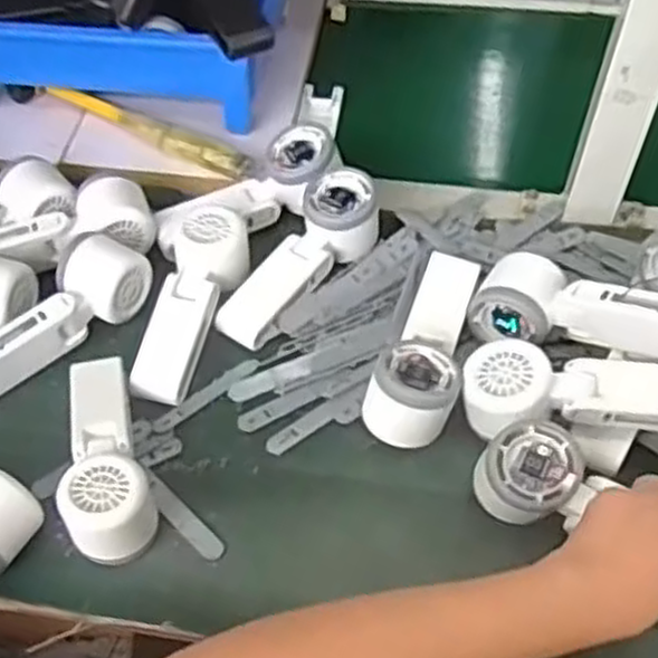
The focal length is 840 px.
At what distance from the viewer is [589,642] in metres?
0.43

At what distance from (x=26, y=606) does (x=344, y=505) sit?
222mm

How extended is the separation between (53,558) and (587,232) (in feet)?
1.64

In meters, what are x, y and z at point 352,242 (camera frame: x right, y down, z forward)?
(0.017, -0.066, 0.711)

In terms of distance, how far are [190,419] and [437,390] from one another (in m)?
0.18

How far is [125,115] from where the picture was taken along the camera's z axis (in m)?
0.80

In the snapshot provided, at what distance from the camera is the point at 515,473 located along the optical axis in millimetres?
528

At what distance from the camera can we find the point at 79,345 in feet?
2.16

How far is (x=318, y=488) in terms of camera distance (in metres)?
0.58

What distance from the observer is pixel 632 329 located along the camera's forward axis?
596 mm

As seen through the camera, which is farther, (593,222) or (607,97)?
(593,222)

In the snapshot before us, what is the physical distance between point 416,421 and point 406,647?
21.5 cm

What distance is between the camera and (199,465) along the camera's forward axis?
1.931ft

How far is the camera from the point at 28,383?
639 millimetres

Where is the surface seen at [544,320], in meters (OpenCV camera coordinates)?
(0.152, -0.002, 0.626)

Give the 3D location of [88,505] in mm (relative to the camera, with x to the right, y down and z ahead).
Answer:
(-150, 110, 504)

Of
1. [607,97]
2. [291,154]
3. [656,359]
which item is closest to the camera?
[656,359]

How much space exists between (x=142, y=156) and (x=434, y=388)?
36.9 centimetres

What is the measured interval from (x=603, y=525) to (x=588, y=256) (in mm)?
310

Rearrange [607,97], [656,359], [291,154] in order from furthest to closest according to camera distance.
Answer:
[291,154] → [607,97] → [656,359]

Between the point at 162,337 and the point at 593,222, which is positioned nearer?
the point at 162,337

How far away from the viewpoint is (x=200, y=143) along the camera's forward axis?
2.520 ft

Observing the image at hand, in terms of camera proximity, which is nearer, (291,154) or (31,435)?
(31,435)
